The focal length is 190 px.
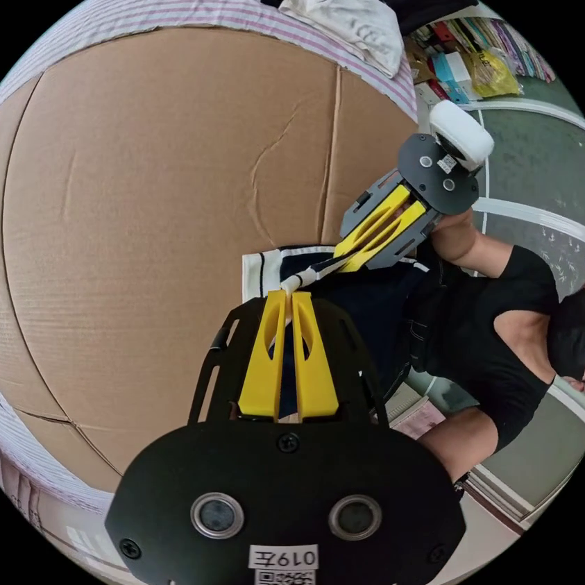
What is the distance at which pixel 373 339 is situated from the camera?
0.415m

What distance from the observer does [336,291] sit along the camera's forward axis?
34.9 centimetres

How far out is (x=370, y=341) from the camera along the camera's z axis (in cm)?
41.7

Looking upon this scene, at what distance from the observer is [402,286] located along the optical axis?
0.423 m
